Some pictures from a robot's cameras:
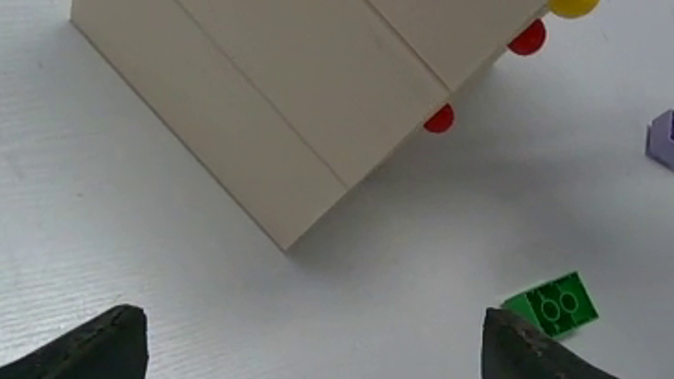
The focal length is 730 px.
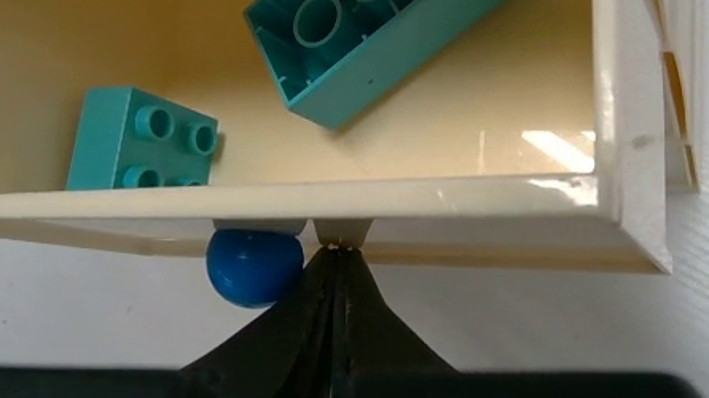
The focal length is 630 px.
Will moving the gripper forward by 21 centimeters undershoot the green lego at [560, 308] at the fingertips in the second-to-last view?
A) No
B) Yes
A)
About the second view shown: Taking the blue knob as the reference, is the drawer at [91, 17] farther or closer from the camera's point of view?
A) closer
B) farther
B)
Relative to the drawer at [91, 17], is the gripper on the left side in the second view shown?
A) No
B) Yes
A)
